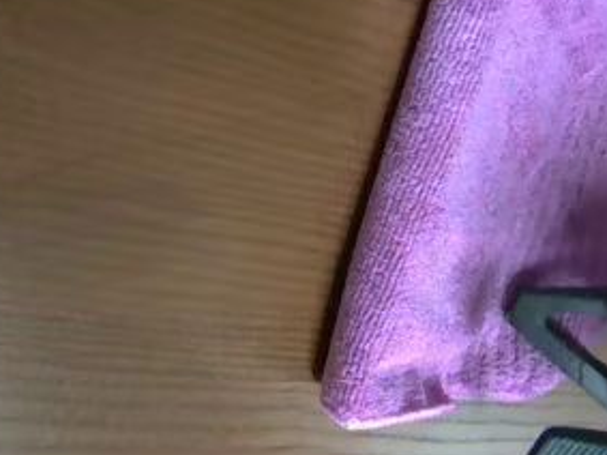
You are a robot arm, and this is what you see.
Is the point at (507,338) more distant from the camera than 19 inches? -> No
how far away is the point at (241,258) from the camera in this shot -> 8.5 inches
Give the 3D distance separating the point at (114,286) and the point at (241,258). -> 1.7 inches
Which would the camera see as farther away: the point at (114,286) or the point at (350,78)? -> The point at (350,78)
